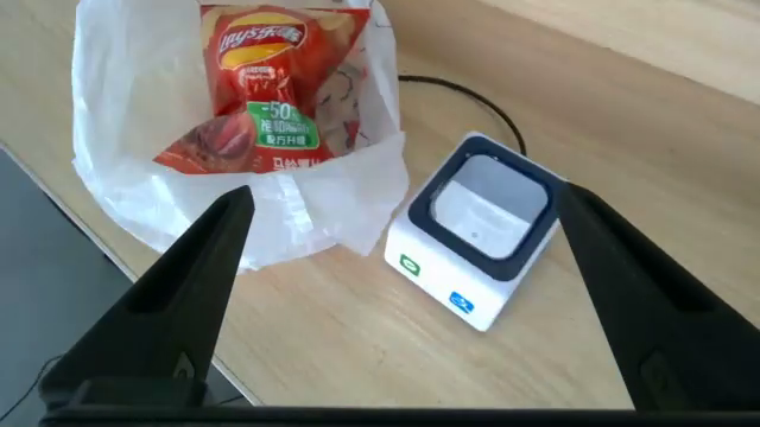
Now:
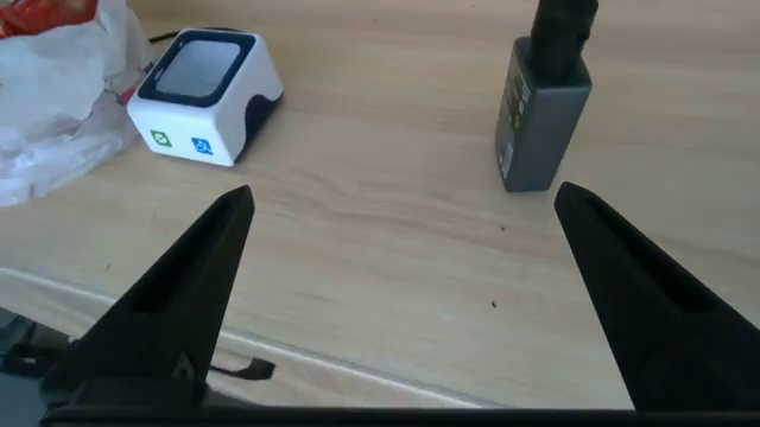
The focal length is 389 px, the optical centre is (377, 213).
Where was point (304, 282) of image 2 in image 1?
out of view
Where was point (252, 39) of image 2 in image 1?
[558, 185]
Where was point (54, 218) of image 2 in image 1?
[268, 309]
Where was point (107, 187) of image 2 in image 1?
[328, 289]
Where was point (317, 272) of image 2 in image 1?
out of view
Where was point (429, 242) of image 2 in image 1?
out of view
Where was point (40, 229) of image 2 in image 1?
[253, 318]
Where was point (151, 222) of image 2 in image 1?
[377, 371]
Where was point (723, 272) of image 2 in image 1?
out of view
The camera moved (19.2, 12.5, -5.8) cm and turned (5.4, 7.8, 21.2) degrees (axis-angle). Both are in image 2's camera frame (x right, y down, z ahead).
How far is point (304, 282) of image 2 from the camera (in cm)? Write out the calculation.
Match in image 1: out of view, so can't triangulate
Depth by eye ≈ 27.6 cm
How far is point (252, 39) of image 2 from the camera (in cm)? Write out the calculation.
Match in image 1: (558, 185)
Lens distortion: small
With the camera's turn undone = (558, 185) rotated by (-5.4, -7.8, -21.2) degrees = (483, 171)
Shift in x = 483 - 252 = 231 px
Pixels from centre = 483 - 377 = 106 px
Depth = (focal length · move right - pixels from centre · move ahead) / shift = (389 · 19.2 - 106 · (-5.8)) / 231 = (7468.8 - (-614.8)) / 231 = 8083.6 / 231 = 35.0 cm
